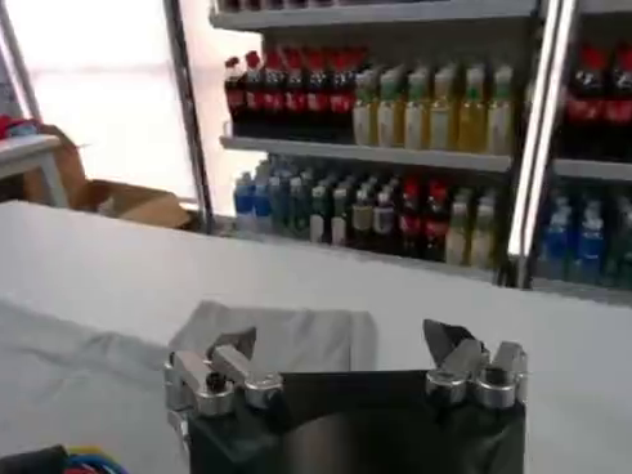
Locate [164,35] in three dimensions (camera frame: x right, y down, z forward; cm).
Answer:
(-72.9, -96.8, 208.5)

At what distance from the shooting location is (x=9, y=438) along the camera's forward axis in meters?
0.299

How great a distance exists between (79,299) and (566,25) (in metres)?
0.954

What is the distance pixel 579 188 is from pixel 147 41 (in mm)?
2027

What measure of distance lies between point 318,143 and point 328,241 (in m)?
0.320

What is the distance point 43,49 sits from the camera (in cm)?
246.5

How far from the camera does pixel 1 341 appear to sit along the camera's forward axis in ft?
1.305

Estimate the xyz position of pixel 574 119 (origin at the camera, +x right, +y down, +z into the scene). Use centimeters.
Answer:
(60.2, -27.4, 96.7)

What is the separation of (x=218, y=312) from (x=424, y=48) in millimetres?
1234

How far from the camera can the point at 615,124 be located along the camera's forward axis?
953 mm

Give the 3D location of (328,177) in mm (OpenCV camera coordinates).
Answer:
(44, -199, 1432)

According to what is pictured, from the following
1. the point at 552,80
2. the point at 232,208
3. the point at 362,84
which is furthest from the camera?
the point at 232,208

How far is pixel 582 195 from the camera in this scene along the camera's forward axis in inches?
46.03

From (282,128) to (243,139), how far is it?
130 mm

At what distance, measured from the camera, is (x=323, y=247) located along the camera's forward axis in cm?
136.7

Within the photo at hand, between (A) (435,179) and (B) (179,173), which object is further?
(B) (179,173)

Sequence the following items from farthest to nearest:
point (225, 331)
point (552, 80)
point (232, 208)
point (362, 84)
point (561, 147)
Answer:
point (232, 208) → point (362, 84) → point (561, 147) → point (552, 80) → point (225, 331)

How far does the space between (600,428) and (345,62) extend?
1.128 meters

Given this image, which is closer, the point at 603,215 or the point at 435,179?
the point at 603,215

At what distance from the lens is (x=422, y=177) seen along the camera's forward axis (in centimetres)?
130.8

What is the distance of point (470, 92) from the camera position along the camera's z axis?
105.9 centimetres

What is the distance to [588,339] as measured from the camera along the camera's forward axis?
349 millimetres

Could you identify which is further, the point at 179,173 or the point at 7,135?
the point at 179,173
